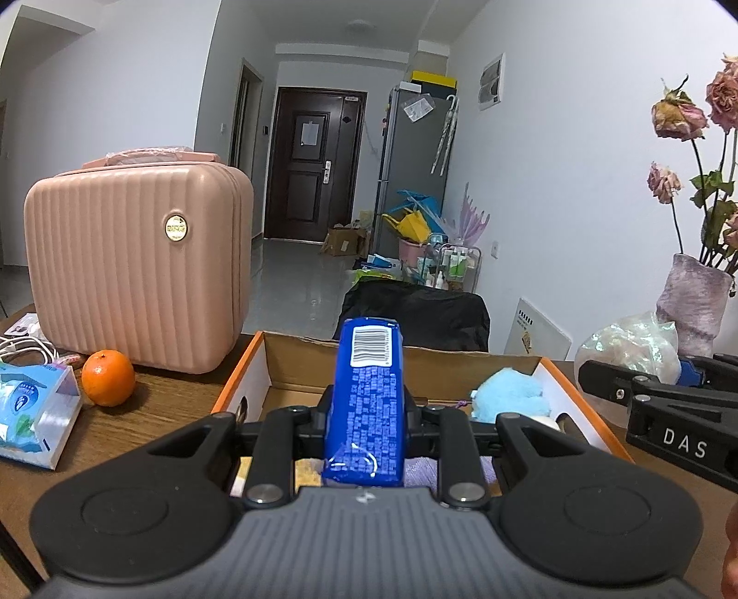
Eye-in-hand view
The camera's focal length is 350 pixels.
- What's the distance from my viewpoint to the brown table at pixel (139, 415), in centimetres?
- 28.5 cm
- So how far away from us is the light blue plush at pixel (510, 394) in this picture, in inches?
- 13.0 in
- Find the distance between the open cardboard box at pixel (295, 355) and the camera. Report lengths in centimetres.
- 35.9 cm
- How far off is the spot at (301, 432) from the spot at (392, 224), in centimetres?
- 262.6 cm
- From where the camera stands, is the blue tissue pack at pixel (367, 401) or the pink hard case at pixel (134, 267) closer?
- the blue tissue pack
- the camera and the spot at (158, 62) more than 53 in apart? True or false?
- true
